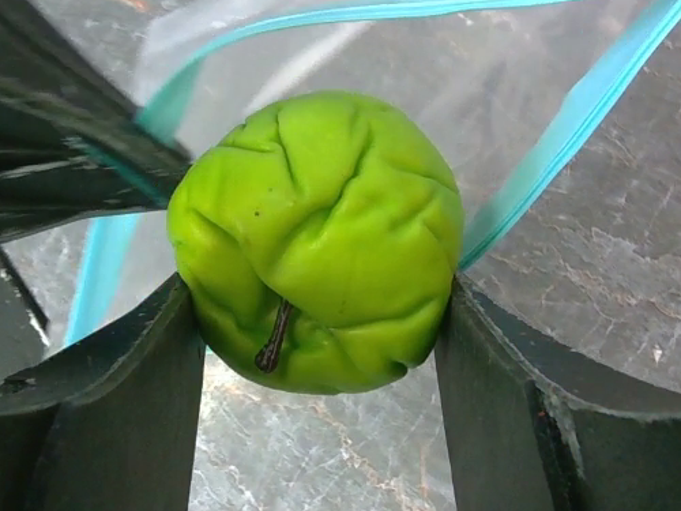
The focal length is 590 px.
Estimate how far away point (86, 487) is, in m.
0.067
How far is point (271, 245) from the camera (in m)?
0.111
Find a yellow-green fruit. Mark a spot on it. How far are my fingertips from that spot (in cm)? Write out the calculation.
Where the fingertips would meet: pixel (323, 277), depth ≈ 15.0 cm
Yellow-green fruit: pixel (318, 215), depth ≈ 11.2 cm
Ahead = object depth − fingertip depth = 11.2 − 15.0 = -3.8 cm
Right of the fingertips ≈ -0.1 cm
Down from the fingertips ≈ -1.6 cm
Total distance = √(ahead² + right² + down²) = √((-3.8)² + (-0.1)² + (-1.6)²) = 4.1 cm
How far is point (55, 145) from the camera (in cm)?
13.0
